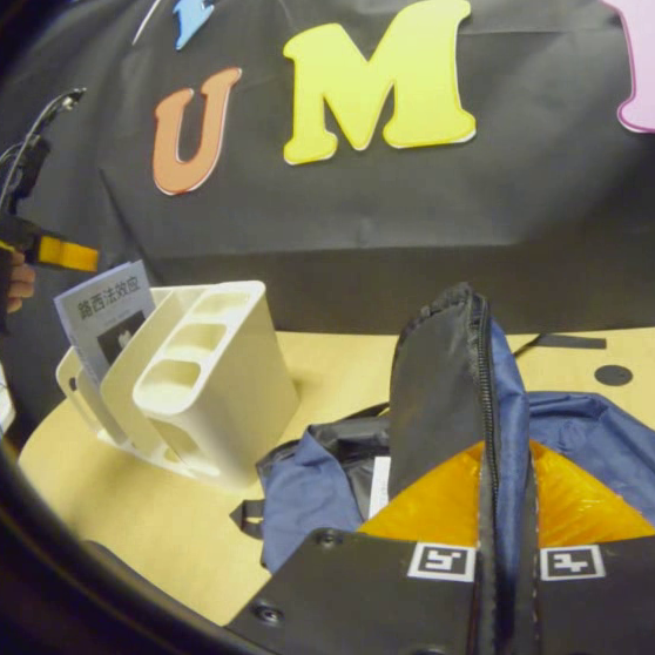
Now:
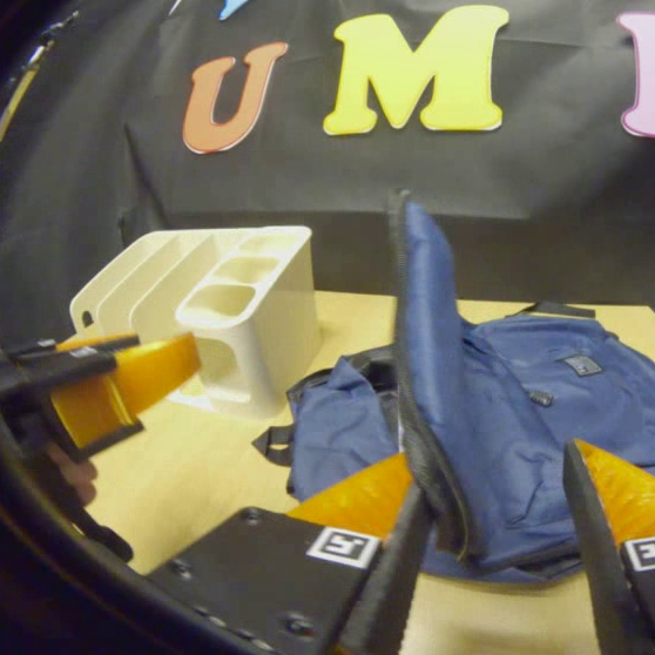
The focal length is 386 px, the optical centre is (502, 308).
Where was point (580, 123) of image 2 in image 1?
[569, 123]
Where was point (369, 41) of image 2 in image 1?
[319, 55]
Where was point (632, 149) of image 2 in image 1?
[633, 148]
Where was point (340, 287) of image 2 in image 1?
[324, 328]
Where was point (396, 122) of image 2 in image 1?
[358, 143]
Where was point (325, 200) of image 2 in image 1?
[296, 237]
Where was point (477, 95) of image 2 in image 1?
[444, 102]
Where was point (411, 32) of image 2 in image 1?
[363, 39]
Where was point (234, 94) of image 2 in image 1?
[195, 128]
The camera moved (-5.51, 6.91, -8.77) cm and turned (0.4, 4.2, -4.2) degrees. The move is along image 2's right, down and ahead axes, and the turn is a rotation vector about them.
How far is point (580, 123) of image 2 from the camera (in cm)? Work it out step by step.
Same point in image 1: (569, 123)
Lens distortion: too large to triangulate
Estimated depth ≈ 59.0 cm
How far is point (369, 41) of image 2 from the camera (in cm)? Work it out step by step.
Same point in image 1: (319, 55)
Lens distortion: too large to triangulate
Estimated depth ≈ 56.2 cm
